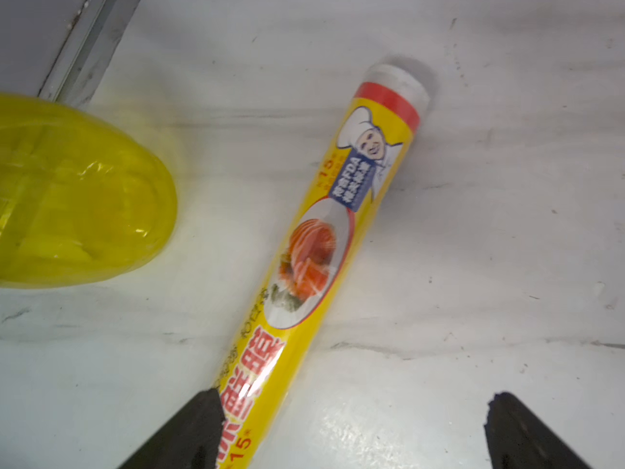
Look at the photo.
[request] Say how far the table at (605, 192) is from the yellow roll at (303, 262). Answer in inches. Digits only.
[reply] 7.2
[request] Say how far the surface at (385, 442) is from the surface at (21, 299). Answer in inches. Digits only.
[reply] 9.9
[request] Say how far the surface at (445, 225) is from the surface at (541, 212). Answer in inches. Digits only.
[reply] 2.3
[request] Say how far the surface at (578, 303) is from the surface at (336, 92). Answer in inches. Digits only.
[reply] 7.6
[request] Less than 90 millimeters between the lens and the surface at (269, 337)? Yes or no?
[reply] no
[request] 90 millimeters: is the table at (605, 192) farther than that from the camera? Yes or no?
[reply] yes
